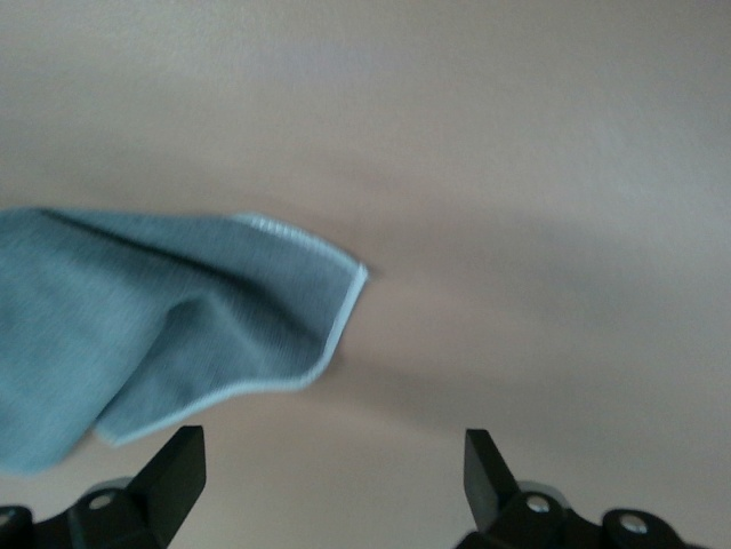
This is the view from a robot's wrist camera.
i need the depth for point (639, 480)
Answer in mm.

Maybe 287 millimetres.

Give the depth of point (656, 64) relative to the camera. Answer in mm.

About 212 millimetres.

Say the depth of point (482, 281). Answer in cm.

The camera is 24.6 centimetres from point (482, 281).

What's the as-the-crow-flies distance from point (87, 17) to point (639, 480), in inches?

I get 16.1 inches.

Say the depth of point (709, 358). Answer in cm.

The camera is 26.0 centimetres from point (709, 358).

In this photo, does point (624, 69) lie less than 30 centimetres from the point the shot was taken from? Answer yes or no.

yes

